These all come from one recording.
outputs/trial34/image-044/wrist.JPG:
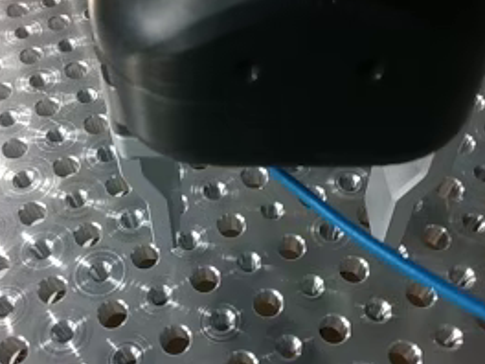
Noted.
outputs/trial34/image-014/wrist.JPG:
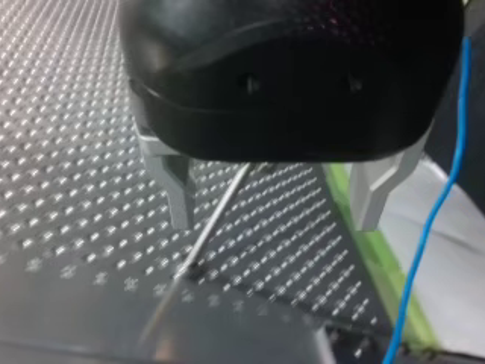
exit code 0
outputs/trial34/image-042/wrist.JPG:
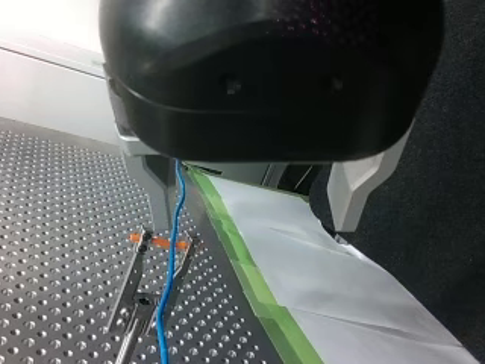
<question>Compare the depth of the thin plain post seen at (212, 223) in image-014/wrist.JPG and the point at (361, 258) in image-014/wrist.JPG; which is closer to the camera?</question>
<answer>thin plain post seen at (212, 223) in image-014/wrist.JPG</answer>
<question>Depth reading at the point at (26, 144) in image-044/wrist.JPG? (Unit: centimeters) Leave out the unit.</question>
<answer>19.6</answer>
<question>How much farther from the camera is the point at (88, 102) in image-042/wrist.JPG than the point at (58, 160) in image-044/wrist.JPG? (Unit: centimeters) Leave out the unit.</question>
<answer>107.3</answer>
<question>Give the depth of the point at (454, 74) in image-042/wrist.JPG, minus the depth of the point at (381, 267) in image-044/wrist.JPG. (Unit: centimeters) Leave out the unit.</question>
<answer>63.5</answer>
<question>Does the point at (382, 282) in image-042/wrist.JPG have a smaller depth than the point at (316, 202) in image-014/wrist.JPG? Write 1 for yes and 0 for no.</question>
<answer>0</answer>
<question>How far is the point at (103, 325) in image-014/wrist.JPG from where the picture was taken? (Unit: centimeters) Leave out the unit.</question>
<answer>27.0</answer>
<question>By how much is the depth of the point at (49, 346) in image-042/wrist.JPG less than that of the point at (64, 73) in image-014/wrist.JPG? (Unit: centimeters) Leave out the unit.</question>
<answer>12.0</answer>
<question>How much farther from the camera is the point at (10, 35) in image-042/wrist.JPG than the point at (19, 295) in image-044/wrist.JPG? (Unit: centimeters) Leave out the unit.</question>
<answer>103.0</answer>
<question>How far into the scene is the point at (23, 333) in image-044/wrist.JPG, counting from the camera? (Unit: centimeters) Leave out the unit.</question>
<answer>15.7</answer>
